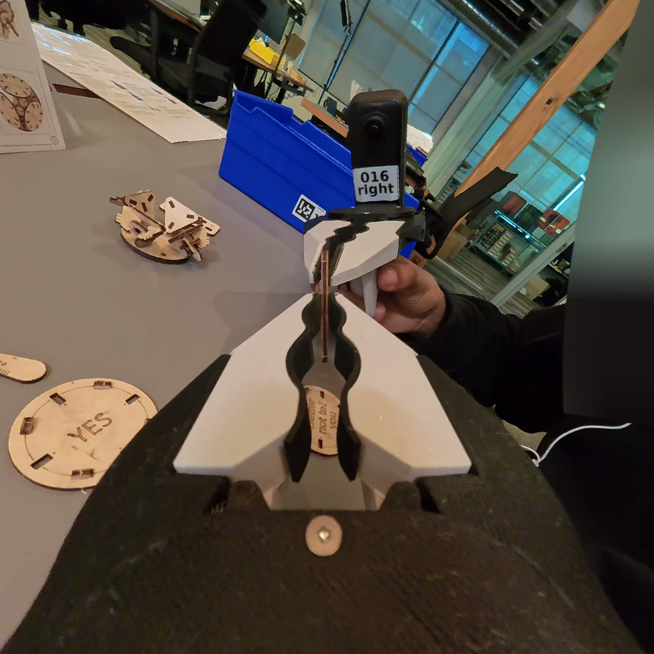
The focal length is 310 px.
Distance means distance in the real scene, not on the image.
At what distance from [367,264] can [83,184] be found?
0.26 meters

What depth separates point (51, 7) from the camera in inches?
66.72

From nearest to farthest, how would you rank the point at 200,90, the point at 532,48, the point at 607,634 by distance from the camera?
the point at 607,634 < the point at 200,90 < the point at 532,48

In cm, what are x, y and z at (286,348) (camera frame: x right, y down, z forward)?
(-1.3, 0.7, 9.7)

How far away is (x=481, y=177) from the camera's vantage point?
2.44m

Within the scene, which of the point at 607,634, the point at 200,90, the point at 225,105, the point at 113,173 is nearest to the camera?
the point at 607,634

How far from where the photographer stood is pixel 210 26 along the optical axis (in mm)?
1583

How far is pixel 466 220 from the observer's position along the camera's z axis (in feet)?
13.21

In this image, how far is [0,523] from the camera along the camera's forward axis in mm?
108

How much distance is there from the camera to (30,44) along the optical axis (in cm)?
24.0

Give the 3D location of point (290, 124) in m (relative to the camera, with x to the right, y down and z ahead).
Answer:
(-0.064, -0.359, 0.545)

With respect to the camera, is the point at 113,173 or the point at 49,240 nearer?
the point at 49,240

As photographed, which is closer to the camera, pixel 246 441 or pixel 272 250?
pixel 246 441

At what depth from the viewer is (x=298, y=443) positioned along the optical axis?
0.07 metres

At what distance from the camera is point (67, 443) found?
13.2 centimetres

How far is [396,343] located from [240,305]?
186 mm

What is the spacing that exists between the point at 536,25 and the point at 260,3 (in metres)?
4.17

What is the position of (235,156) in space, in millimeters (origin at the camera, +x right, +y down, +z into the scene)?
(-120, -224, 404)

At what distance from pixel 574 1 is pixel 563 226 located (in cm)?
282.7

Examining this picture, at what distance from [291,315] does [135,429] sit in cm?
10.1

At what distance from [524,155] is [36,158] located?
6.39 meters

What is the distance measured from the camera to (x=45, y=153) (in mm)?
264
